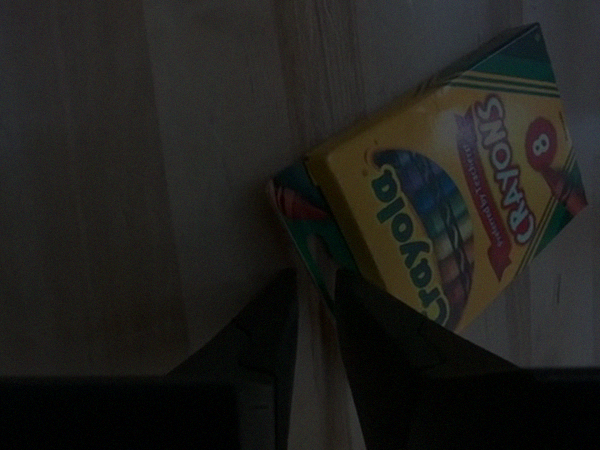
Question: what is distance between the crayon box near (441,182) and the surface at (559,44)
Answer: 8.7 centimeters

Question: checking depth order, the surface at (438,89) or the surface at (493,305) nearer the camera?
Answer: The surface at (438,89)

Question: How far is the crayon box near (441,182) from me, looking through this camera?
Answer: 11.7 centimeters

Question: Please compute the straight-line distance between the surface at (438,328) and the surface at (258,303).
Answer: 3.5 centimeters

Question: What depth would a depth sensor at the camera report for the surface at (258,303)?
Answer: 8.5 centimeters

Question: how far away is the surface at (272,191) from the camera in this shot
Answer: 10.1 centimeters

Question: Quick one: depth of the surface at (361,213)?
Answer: 10.4 centimeters

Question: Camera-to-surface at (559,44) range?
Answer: 15.4 centimeters

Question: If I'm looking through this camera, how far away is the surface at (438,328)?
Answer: 7.5 centimeters

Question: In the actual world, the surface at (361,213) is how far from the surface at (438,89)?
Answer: 4.4 centimeters

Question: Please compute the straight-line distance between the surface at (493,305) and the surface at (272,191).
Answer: 9.9 centimeters

